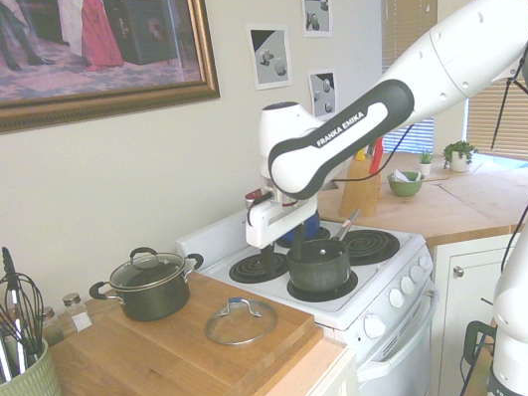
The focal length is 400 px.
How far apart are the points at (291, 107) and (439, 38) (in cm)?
26.8
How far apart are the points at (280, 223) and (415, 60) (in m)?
0.389
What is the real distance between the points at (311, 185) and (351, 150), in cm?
8.4
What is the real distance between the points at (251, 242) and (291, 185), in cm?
18.5
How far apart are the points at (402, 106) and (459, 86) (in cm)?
8.3
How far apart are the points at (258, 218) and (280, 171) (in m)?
0.141
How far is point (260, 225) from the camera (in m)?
0.738
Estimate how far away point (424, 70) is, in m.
0.536
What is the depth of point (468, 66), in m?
0.516
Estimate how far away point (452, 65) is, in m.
0.521
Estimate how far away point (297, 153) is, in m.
0.607
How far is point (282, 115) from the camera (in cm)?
69.1
